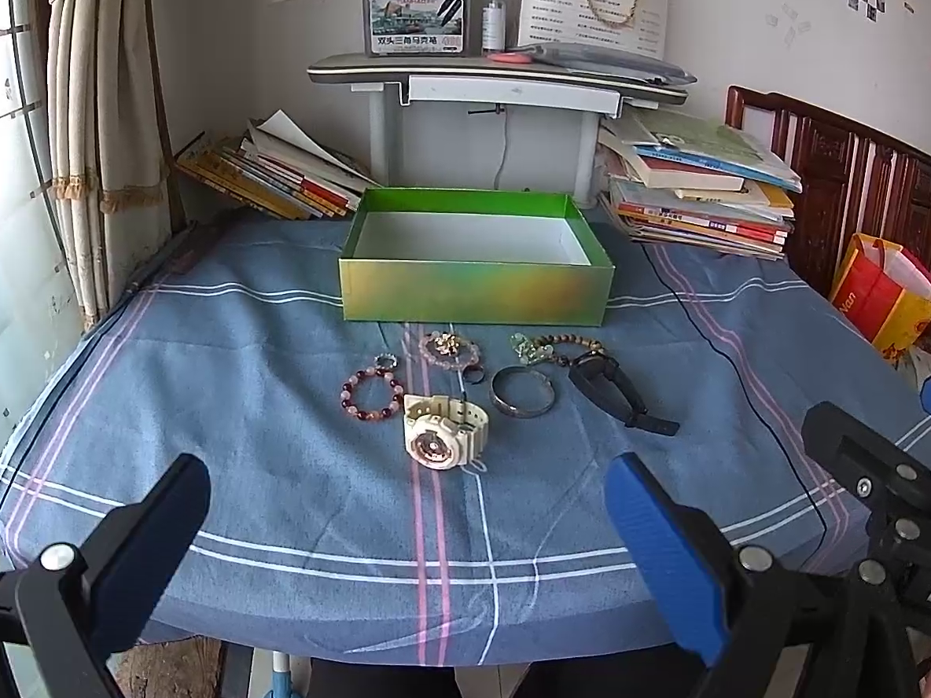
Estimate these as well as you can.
> How wide is the cream watch, for grasping purposes (inches)?
About 2.3 inches
> How far into the scene is the cream watch, counting from the camera (inches)?
About 12.9 inches
